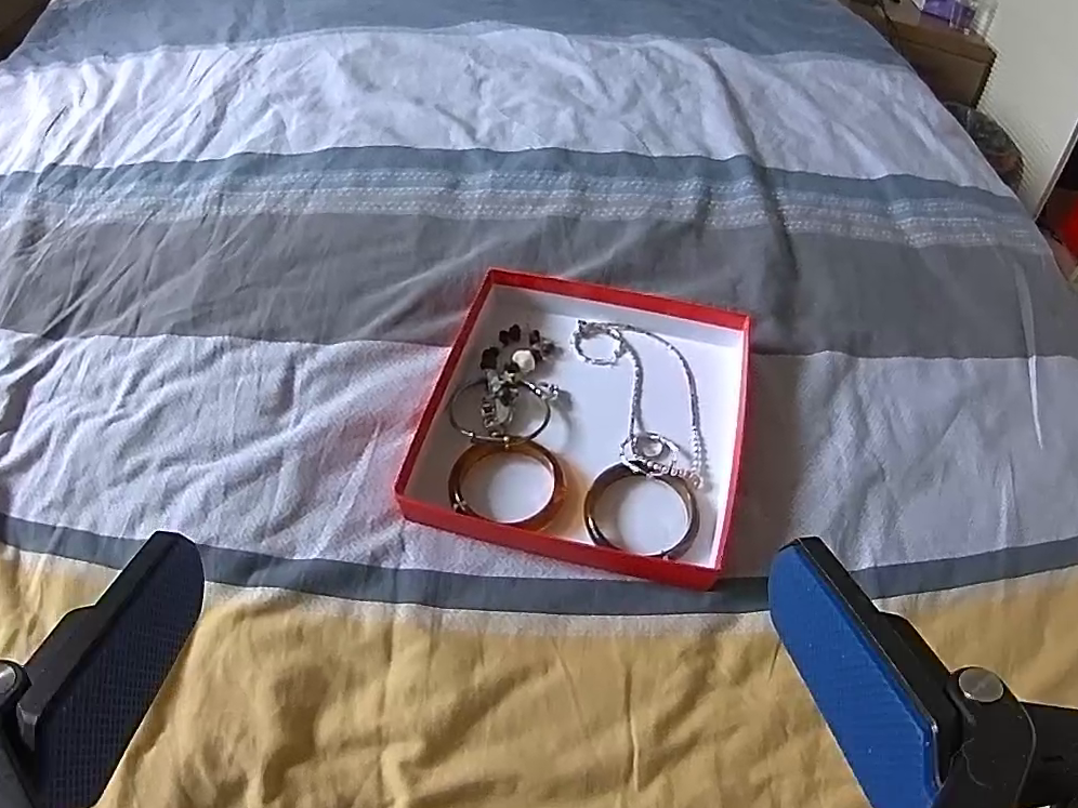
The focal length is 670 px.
estimated width of the red box located at (709, 333): 22.0 cm
the striped bedspread located at (174, 279) depth: 55.5 cm
